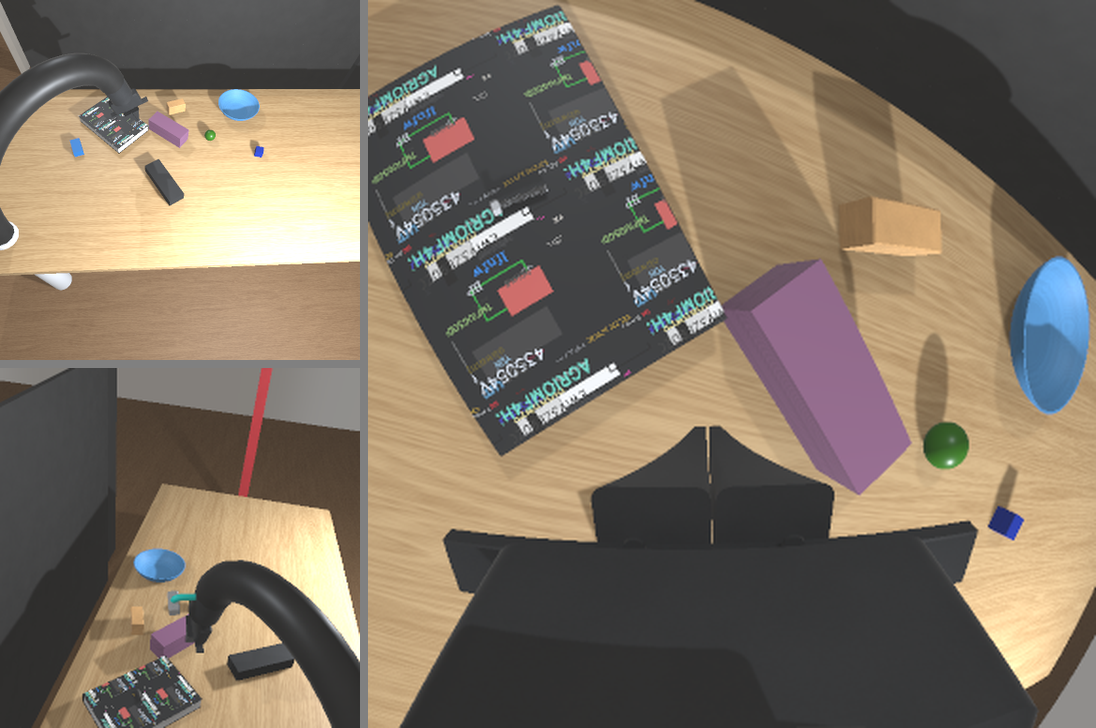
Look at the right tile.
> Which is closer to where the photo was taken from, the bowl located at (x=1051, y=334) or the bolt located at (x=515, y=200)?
bolt
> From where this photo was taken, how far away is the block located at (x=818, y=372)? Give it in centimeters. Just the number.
27.0
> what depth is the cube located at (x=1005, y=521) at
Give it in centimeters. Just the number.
44.4
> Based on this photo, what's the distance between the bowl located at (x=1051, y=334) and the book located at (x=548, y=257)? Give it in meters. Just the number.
0.532
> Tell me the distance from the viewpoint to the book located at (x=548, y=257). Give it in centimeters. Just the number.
22.9
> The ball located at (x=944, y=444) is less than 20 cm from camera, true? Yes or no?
no
